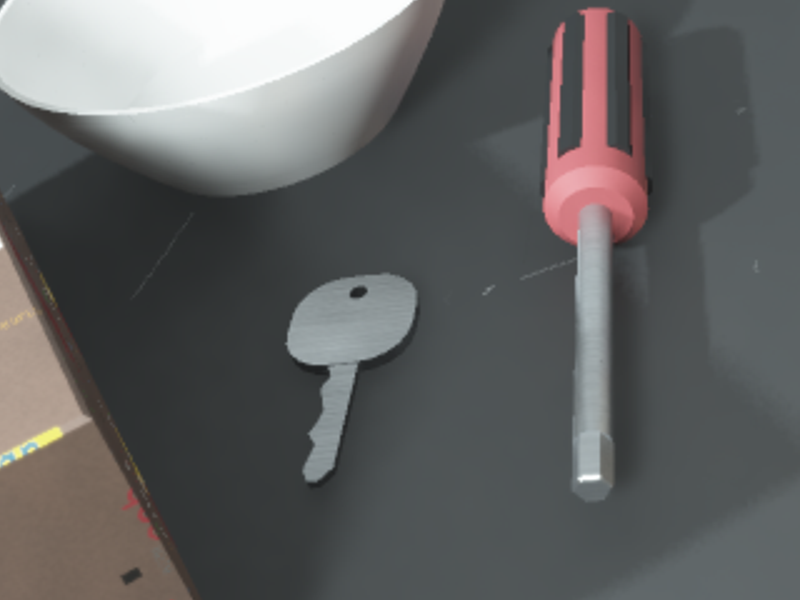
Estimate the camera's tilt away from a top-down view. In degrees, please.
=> 52
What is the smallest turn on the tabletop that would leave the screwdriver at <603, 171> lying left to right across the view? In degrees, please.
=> 83
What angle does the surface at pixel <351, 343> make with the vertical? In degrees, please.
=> 90
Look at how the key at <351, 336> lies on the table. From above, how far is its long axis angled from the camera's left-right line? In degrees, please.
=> 82
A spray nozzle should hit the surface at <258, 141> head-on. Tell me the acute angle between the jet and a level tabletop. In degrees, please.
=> 31
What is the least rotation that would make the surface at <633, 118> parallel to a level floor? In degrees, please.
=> 65
